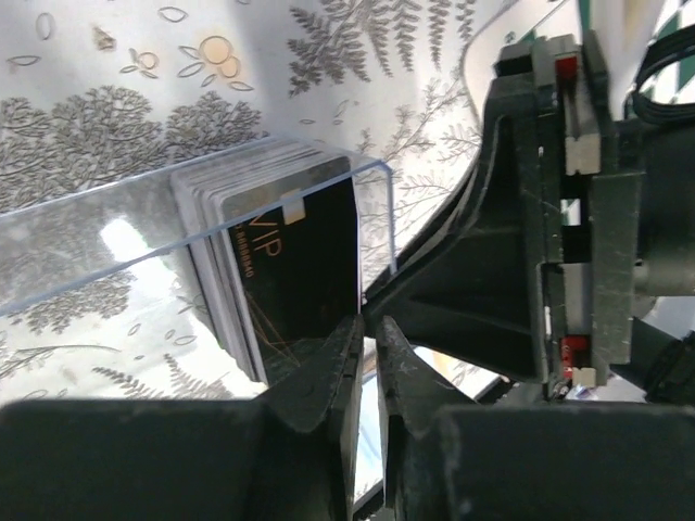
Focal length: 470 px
Query: What's the camera's distance to the spot at pixel (52, 500), in centimetres?
Result: Along the camera's viewing axis, the spot at pixel (52, 500) is 3.1 centimeters out.
Query: What distance is the spot at pixel (237, 293) from the camera at, in centimetres?
Result: The scene depth at the spot at pixel (237, 293) is 17.3 centimeters.
Query: Which is farther from the spot the photo was taken from, the spot at pixel (406, 383) or the spot at pixel (156, 125)?
Result: Of the spot at pixel (406, 383) and the spot at pixel (156, 125), the camera is farther from the spot at pixel (156, 125).
Query: What is the depth value of the spot at pixel (223, 265), in centimetres?
Result: Relative to the camera, the spot at pixel (223, 265) sits at a depth of 17.1 centimeters.
Query: how far away is the spot at pixel (61, 207) from the camera in this shot
In centimetres, please.
Result: Along the camera's viewing axis, the spot at pixel (61, 207) is 17.1 centimeters out.
Query: Taking 30 centimeters as the threshold, is the spot at pixel (17, 394) beyond it from the camera? (Y/N)
Result: N
Query: Distance of the spot at pixel (52, 500) relative to the spot at pixel (156, 125), in centimetres?
Result: Going straight from the spot at pixel (156, 125) to the spot at pixel (52, 500) covers 16.8 centimeters.
